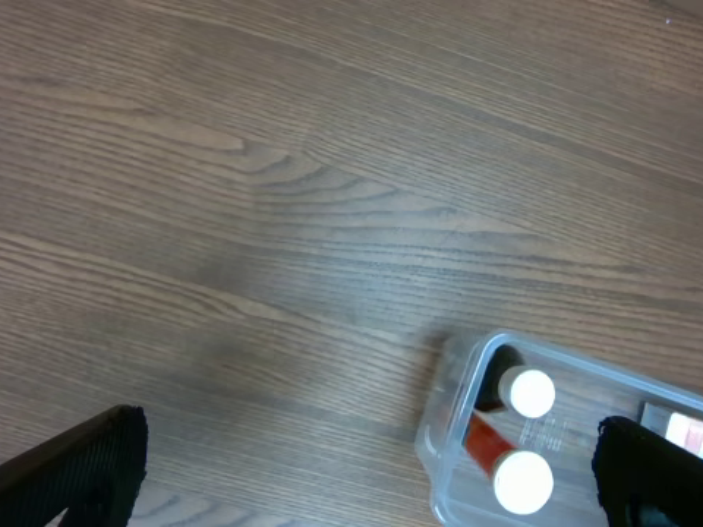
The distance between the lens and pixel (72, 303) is 369 millimetres.
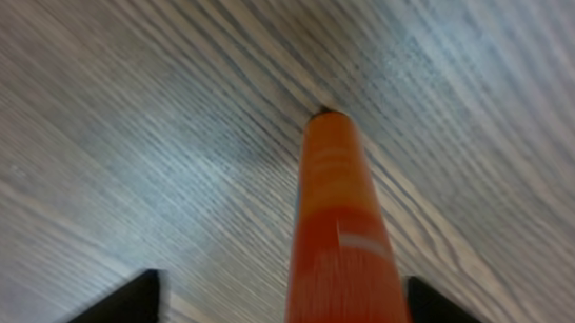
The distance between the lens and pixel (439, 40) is 140 millimetres.
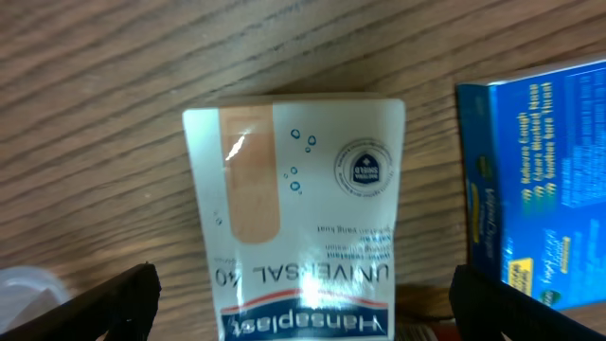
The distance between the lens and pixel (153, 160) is 149 millimetres.
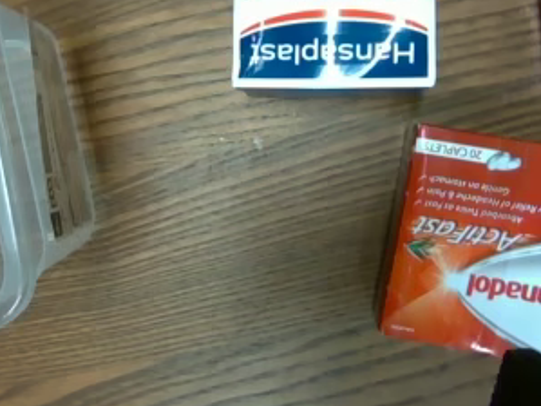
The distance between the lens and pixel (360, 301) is 281 millimetres.
